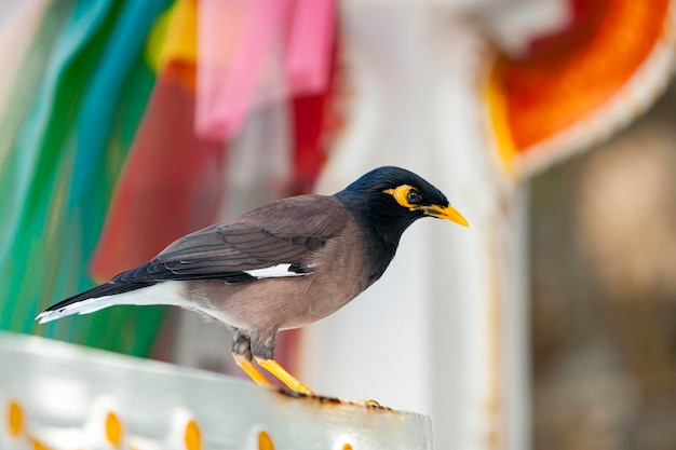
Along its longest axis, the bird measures 22.5 centimetres.
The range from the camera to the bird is 64.8 centimetres.
